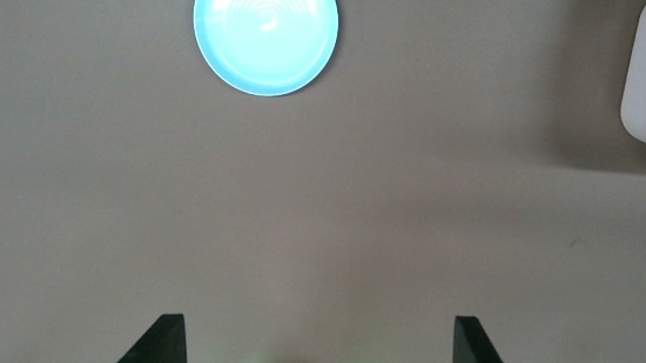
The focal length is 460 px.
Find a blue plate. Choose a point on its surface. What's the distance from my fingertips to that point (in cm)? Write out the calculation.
Where the fingertips would meet: at (319, 341), depth ~ 16.4 cm
Blue plate: at (264, 14), depth ~ 58.3 cm
Forward = object depth - fingertip depth = 58.3 - 16.4 = 41.9 cm
Right of the fingertips ~ -9.6 cm
Down from the fingertips ~ -26.1 cm
Total distance = sqrt(forward**2 + right**2 + down**2) = sqrt(41.9**2 + (-9.6)**2 + (-26.1)**2) = 50.3 cm
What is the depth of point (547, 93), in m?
0.597
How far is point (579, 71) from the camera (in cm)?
58.9
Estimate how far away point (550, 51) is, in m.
0.584
